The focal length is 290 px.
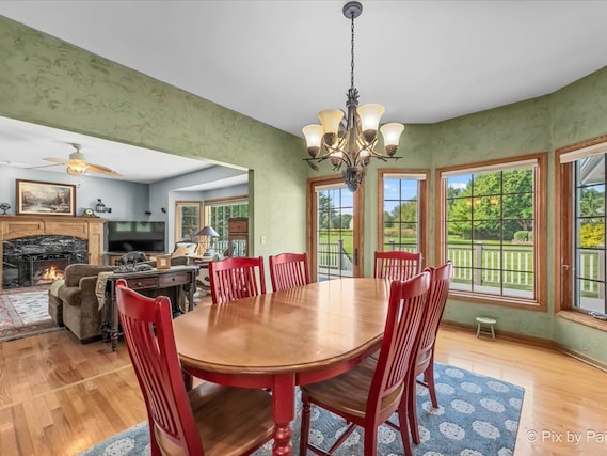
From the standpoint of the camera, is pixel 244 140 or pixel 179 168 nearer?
pixel 244 140

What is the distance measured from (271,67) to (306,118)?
117cm

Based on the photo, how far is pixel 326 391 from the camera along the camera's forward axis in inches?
57.1

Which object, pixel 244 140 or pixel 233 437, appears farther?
pixel 244 140

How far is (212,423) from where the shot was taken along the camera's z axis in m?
1.20

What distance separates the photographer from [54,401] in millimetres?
2171

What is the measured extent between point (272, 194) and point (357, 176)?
6.64ft

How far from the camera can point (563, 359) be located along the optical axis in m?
2.78

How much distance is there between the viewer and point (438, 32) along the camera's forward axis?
6.83 ft

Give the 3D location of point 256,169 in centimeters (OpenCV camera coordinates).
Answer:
(-61, -77, 382)

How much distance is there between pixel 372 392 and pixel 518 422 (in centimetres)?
140

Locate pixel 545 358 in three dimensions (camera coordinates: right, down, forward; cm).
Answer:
(237, 127, 281)

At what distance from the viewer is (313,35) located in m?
2.13

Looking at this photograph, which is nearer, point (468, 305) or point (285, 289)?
point (285, 289)

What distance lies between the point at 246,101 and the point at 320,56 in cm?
118

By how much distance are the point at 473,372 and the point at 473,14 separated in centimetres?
278

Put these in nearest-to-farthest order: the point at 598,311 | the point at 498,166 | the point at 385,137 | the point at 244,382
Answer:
the point at 244,382 < the point at 385,137 < the point at 598,311 < the point at 498,166

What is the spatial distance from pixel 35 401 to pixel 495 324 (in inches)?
172

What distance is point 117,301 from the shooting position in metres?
1.05

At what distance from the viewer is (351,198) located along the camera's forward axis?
13.5 ft

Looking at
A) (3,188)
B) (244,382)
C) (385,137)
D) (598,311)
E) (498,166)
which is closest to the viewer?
(244,382)

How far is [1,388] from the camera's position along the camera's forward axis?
2.34 m

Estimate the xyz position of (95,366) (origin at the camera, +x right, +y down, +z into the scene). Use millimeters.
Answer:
(-1917, 1278, 2720)
